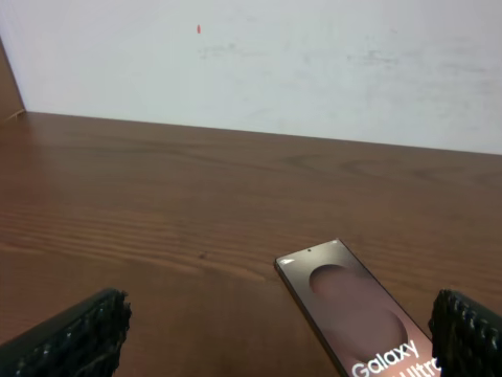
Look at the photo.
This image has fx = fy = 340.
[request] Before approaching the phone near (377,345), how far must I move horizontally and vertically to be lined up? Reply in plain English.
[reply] 0.073 metres right and 0.150 metres down.
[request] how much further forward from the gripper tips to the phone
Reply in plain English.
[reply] Roughly 0.110 metres.
